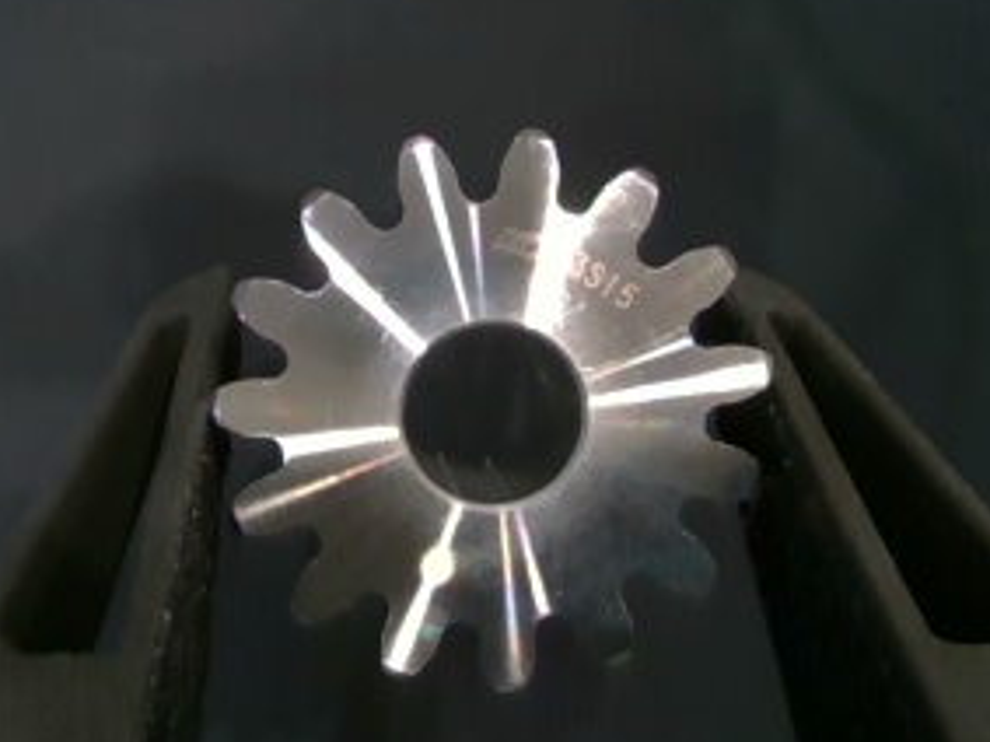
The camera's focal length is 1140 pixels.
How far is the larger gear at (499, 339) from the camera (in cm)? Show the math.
Real size ≈ 4.4 cm
Edge pixels: (459, 622), (529, 133)
Size in the image = sqrt((529 - 459)^2 + (622 - 133)^2) = 494 px
Depth = focal length * real size / size in the image = 1140 * 4.4 / 494 = 10.2 cm
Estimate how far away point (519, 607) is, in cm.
9.8
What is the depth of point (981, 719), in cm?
7.1
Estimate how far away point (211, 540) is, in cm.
10.0
